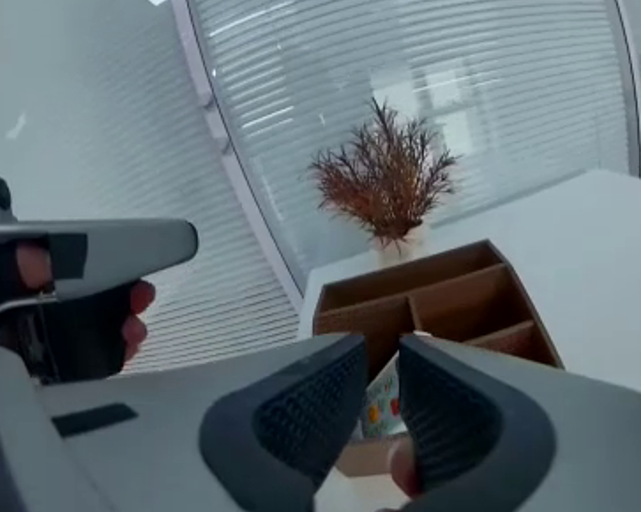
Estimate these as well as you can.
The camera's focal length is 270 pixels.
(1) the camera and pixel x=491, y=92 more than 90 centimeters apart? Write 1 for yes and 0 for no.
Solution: 0
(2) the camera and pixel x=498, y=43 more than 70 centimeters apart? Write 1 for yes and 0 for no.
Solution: 0
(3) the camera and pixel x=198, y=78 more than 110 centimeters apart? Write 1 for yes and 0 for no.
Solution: 0
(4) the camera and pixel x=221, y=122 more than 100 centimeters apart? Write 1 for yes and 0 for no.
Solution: 0
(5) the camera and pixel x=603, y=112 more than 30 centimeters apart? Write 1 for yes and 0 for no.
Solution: 1
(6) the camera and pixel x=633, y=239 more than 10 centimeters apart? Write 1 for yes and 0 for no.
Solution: 1
